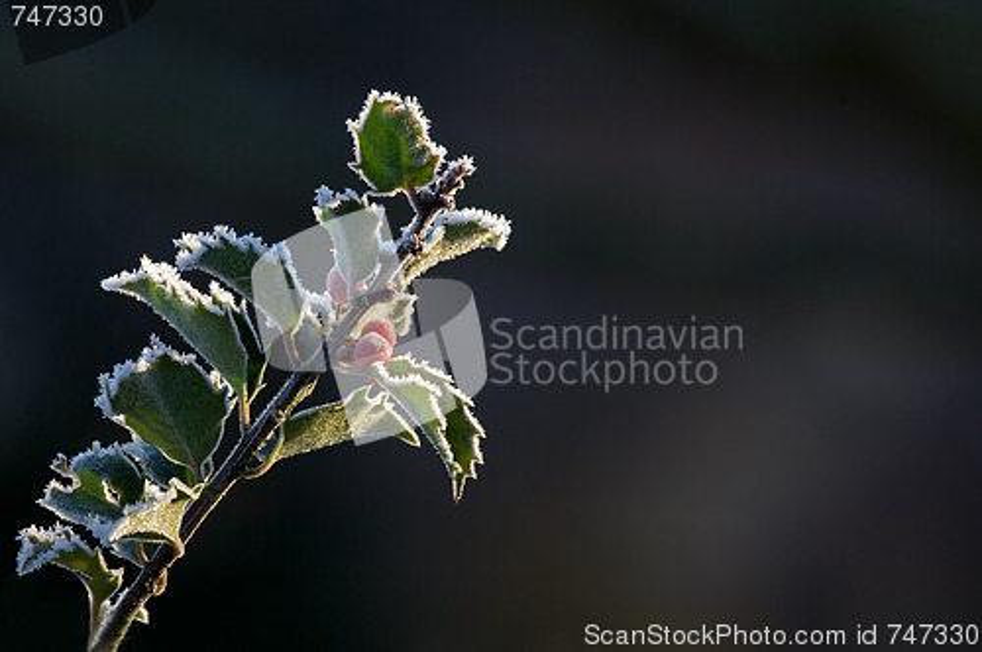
What's the distance from my viewpoint to the frosted leaf @ [193, 317], in meters? Round it.
=> 0.35 m
The green leaf @ [338, 425] to the spot at pixel [348, 220], how far, in meters? Round it.
=> 0.05 m
Is it more than 0.3 m from the camera to the green leaf @ [338, 425]?
=> yes
In three-dimensional space, how far apart are the frosted leaf @ [193, 317] and the spot at pixel [462, 433], in meters? Round it.
=> 0.07 m
Depth reading at the spot at pixel [460, 234], in meters? Round it.
=> 0.36 m
Work out how far the spot at pixel [348, 220] is from the camera's viewpoint. I need it in meters. Round it.
=> 0.36 m
